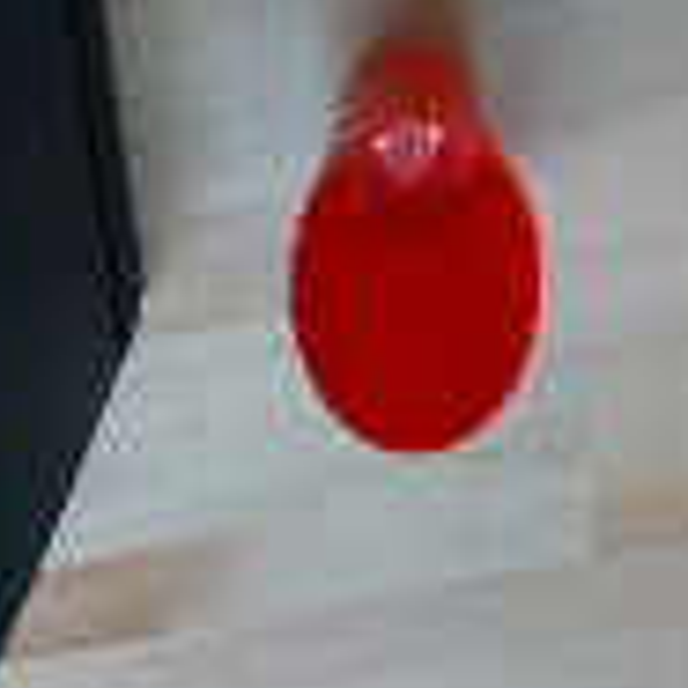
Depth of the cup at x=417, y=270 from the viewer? 12.5 inches
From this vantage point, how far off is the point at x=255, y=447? 14.0 inches
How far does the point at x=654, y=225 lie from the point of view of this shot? 12.7 inches
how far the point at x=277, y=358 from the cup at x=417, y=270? 2.4 inches
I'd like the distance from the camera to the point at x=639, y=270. 12.9 inches
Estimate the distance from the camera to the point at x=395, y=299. 12.0 inches
